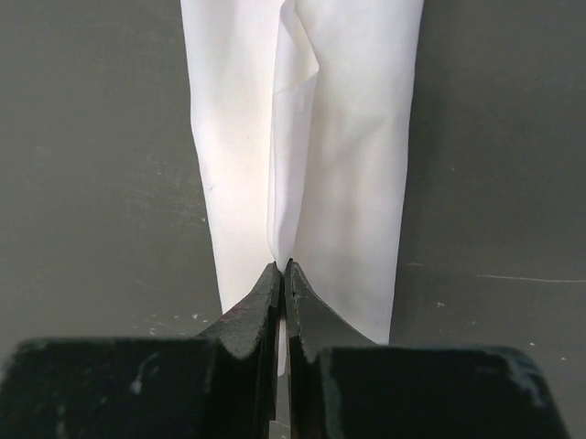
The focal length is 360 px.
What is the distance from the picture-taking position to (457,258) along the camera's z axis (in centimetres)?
16.3

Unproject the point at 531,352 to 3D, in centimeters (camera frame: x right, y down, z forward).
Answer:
(11.5, 6.3, 17.1)

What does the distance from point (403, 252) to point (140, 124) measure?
135 mm

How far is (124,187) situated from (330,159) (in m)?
0.102

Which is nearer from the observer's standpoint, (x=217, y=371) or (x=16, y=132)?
(x=217, y=371)

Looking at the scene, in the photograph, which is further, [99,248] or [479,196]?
[99,248]

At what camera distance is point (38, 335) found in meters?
0.210

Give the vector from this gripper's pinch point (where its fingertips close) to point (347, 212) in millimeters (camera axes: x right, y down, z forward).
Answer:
(27, -24, 2)

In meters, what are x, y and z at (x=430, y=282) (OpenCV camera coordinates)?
(0.065, 0.028, 0.168)

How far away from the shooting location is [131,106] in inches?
6.41

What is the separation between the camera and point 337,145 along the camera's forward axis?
144 millimetres

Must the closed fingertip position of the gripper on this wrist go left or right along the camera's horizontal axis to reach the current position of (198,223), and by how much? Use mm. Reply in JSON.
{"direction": "left", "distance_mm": 42}

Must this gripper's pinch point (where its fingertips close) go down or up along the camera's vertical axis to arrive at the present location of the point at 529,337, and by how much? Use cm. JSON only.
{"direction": "down", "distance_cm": 3.5}

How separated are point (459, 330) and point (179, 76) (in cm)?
17.6

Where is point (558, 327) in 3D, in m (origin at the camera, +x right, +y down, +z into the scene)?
(0.124, 0.049, 0.166)

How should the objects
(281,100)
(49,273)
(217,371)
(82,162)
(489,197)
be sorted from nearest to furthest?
1. (217,371)
2. (281,100)
3. (489,197)
4. (82,162)
5. (49,273)

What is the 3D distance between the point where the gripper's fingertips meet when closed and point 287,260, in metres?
0.005

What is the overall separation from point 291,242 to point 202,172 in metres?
0.053

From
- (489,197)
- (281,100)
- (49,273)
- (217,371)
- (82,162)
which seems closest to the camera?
(217,371)

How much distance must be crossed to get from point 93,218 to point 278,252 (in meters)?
0.104

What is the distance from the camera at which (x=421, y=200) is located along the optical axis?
0.517 ft

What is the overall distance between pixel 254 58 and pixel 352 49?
3.9cm

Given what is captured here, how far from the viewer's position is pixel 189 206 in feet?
0.568

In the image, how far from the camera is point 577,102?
138 mm

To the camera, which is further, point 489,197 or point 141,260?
point 141,260

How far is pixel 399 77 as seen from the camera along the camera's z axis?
13.7 centimetres

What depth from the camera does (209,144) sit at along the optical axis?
0.509ft
